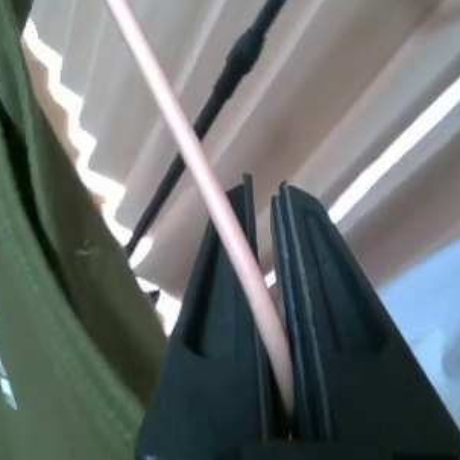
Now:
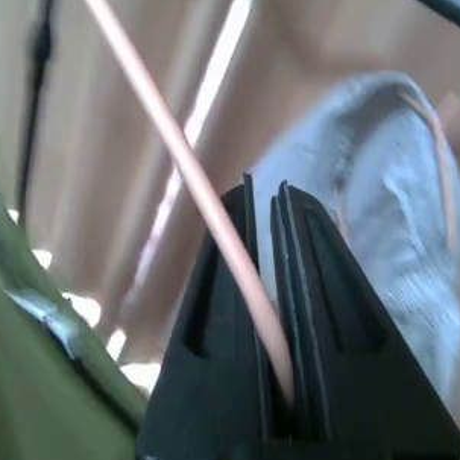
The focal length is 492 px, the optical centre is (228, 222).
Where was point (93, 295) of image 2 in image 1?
hidden
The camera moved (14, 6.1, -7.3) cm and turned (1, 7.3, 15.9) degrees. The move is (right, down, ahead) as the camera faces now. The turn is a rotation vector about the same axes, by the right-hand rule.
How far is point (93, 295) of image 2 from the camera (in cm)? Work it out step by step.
Match in image 1: hidden, so can't triangulate
Estimated depth ≈ 124.9 cm
